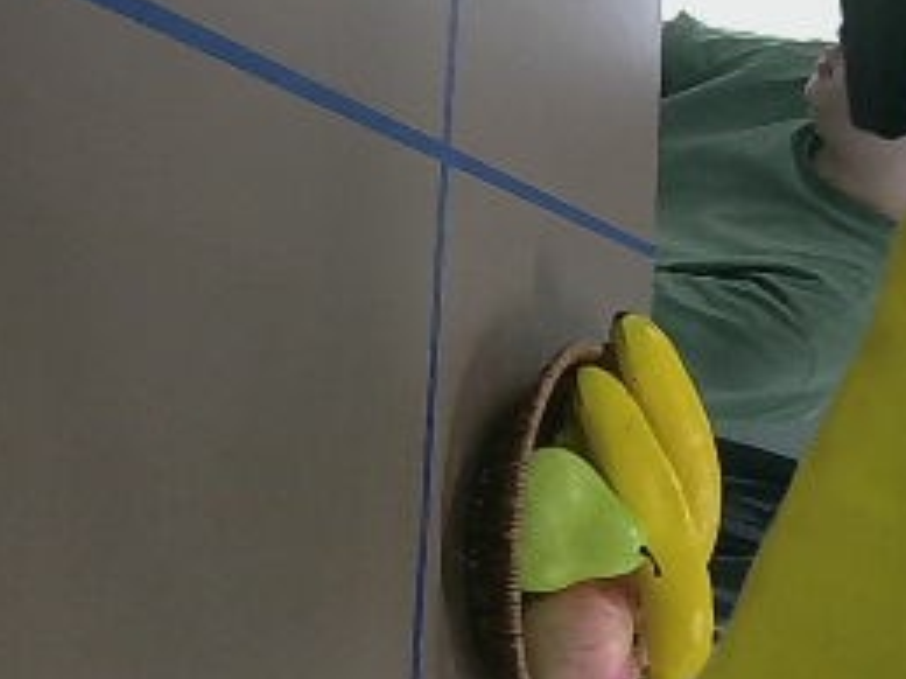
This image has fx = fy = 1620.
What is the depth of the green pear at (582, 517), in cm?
85.8
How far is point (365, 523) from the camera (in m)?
0.766
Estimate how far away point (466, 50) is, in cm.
90.1
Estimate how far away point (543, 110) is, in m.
1.013
